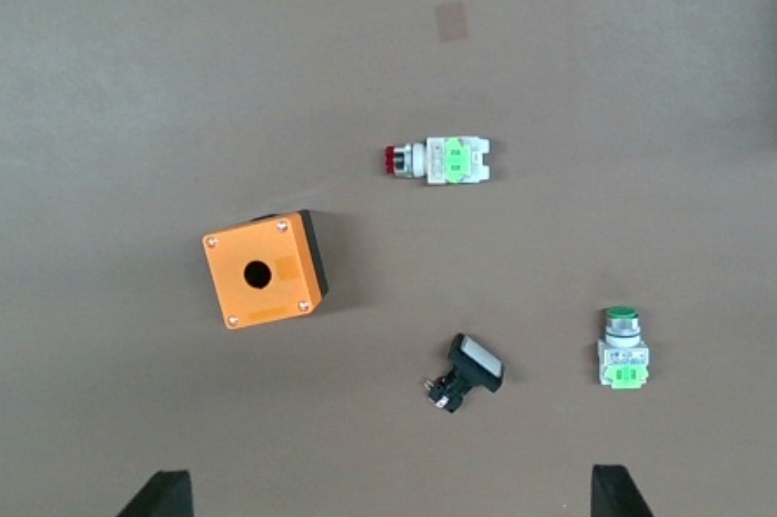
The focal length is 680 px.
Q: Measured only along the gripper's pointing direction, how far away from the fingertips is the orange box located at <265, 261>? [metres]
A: The orange box located at <265, 261> is 0.352m ahead.
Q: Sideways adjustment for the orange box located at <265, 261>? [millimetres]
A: Probably 123mm to the left.
